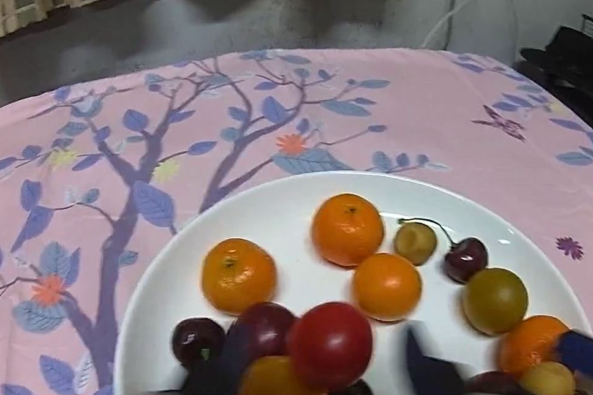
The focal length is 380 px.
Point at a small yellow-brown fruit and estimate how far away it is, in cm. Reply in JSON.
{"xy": [414, 242], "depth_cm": 23.1}
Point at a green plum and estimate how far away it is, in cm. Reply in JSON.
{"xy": [494, 300], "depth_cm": 18.8}
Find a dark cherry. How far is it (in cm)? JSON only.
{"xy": [466, 259], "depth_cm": 22.2}
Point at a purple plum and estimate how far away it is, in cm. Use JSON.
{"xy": [266, 327], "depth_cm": 16.2}
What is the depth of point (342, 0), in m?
0.82
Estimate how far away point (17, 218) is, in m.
0.24
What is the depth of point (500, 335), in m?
0.20
